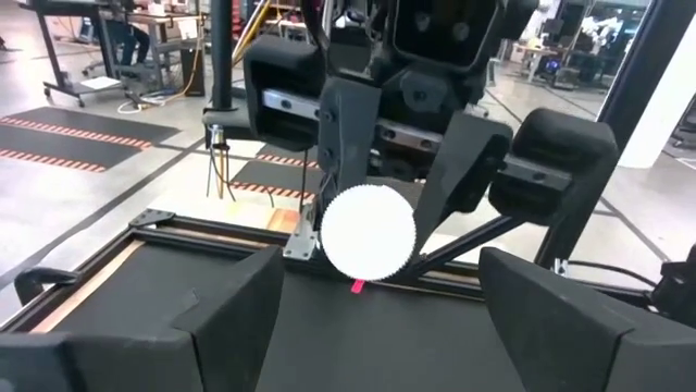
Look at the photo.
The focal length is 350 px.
closer: the surface at (654, 111) or the surface at (72, 254) ... The surface at (72, 254)
sensor-to-surface at (35, 212) distance ... 1.99 meters
camera range to the surface at (195, 76) ... 4.07 meters
the surface at (598, 146) range from camera ... 0.16 meters
viewer distance to the surface at (174, 196) ... 0.77 meters
depth reading for the surface at (41, 220) ... 1.94 meters
distance between the surface at (174, 196) and the surface at (195, 76) ... 3.86 meters
